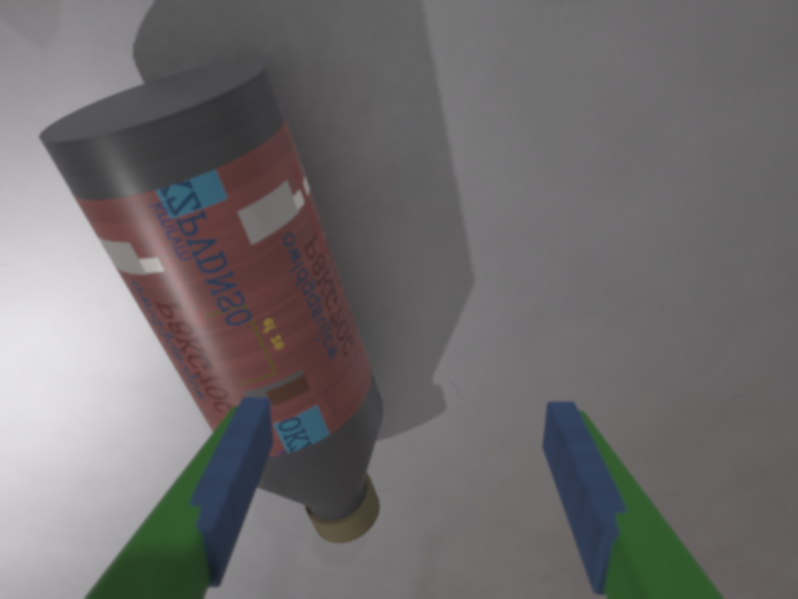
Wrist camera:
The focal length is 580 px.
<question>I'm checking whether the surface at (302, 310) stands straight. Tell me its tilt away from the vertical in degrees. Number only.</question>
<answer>47</answer>
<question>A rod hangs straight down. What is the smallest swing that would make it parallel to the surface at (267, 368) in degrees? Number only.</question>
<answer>78</answer>
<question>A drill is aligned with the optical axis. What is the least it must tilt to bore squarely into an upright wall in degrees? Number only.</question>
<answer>57</answer>
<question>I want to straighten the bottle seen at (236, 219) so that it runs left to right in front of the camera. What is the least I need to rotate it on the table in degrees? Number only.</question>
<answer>77</answer>
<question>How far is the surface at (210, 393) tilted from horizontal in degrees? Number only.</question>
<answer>28</answer>
